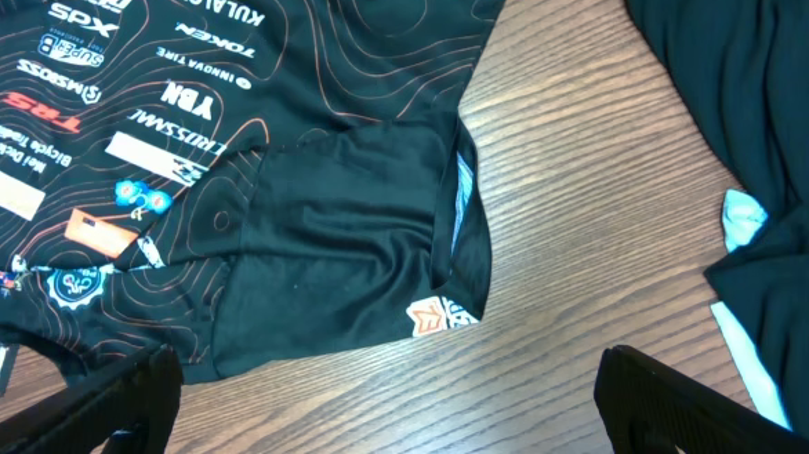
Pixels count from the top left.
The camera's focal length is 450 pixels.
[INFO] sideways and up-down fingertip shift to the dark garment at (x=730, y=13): 225mm to the right, then 64mm up
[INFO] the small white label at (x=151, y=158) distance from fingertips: 366mm
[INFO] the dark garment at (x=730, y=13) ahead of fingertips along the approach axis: 249mm
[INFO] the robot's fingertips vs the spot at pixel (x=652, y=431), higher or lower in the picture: higher
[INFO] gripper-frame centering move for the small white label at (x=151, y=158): 208mm to the left, then 53mm down
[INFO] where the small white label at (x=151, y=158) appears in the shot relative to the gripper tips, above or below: above
